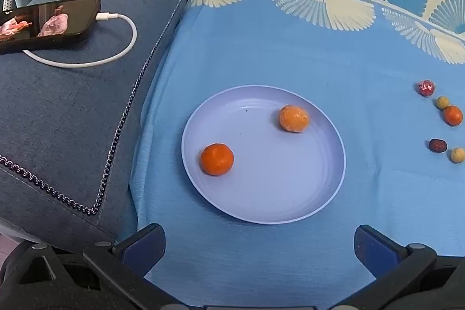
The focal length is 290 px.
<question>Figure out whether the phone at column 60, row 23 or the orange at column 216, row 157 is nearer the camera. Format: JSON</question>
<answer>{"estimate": "phone"}</answer>
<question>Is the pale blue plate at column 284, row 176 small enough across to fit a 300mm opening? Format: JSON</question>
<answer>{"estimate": true}</answer>
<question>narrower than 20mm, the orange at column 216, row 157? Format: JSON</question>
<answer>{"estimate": false}</answer>
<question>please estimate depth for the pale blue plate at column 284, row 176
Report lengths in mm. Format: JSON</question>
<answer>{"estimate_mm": 349}</answer>
